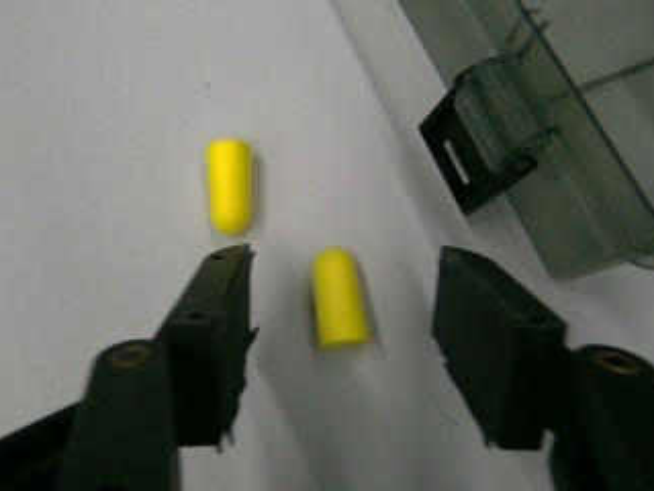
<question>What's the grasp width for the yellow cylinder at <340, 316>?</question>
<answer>1.1 centimetres</answer>
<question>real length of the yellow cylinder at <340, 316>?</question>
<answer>2.4 centimetres</answer>
